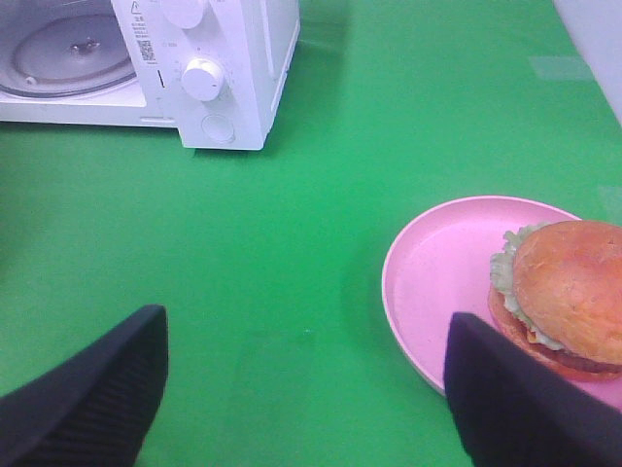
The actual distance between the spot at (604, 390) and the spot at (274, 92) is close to 42.2 centimetres.
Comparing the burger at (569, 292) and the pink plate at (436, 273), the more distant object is the pink plate.
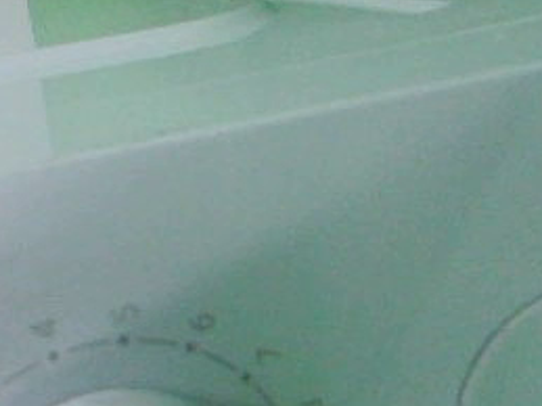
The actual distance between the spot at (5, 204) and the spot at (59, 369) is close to 1.9 centimetres.
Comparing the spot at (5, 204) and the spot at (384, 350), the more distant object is the spot at (384, 350).
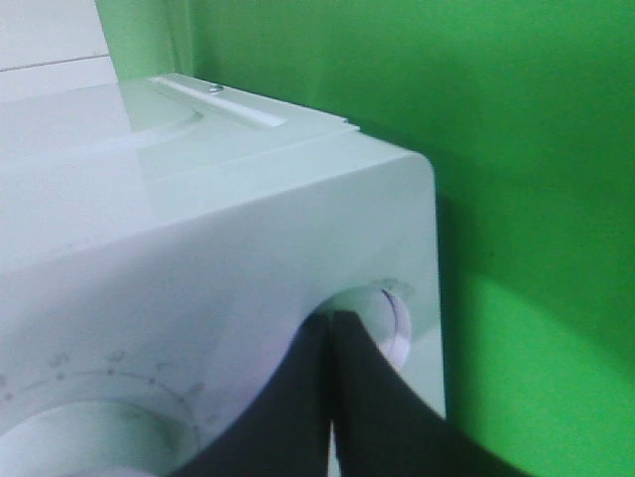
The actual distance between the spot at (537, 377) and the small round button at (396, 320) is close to 3.6 centimetres.
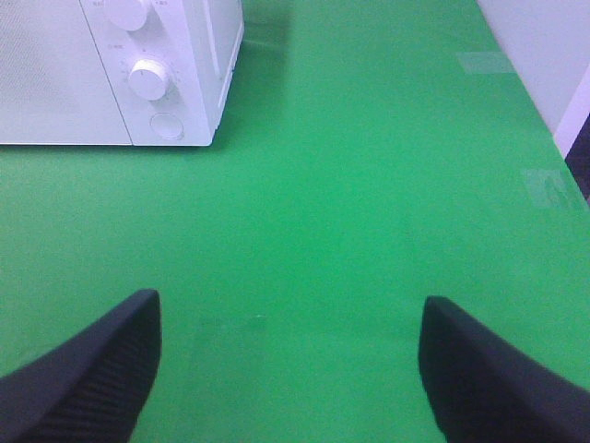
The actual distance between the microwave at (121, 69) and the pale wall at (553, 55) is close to 49.5 centimetres.
